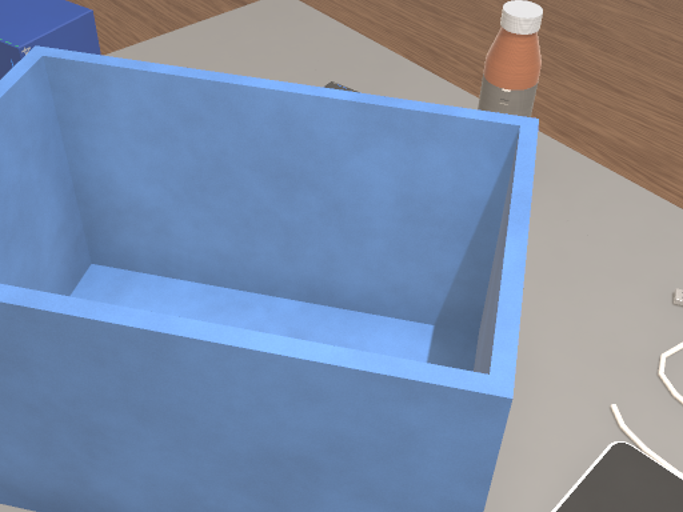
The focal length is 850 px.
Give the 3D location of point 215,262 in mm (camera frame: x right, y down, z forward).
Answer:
(-87, 4, 583)

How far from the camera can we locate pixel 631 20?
7.493 ft

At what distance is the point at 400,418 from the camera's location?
34.3cm

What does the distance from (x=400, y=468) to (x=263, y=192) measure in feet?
0.738

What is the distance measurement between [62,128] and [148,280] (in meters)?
0.125

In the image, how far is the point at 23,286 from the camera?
1.719ft

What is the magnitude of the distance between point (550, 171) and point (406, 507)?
1.342 ft

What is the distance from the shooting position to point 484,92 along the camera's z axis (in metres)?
0.671

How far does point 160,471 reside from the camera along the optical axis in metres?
0.412

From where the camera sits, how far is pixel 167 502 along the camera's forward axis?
0.430 m

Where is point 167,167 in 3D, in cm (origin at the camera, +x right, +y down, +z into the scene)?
(-11.0, -5.6, 53.7)

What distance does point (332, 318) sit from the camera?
0.579m

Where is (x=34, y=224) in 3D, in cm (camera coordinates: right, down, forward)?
(-18.9, -1.9, 52.4)

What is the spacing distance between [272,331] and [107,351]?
0.218 metres

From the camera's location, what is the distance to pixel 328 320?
1.894 ft

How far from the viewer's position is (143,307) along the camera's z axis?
0.582 m
